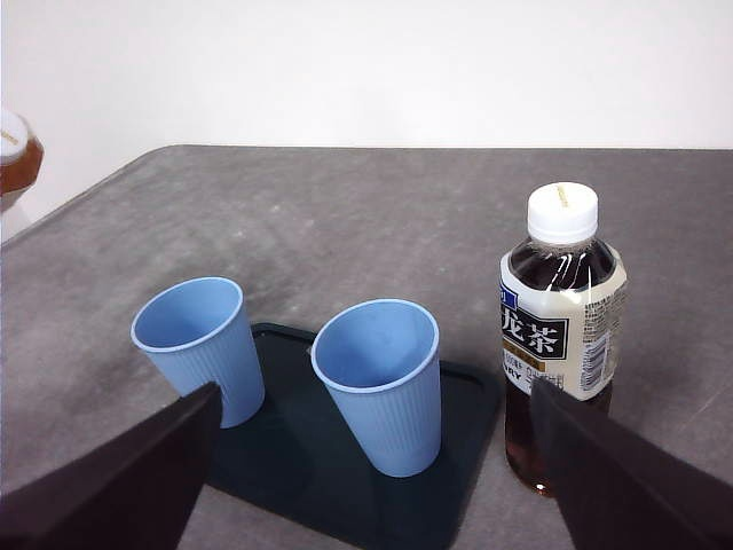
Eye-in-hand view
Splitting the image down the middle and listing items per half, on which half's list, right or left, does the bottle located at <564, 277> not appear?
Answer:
Left
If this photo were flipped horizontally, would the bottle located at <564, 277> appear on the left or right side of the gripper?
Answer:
Left
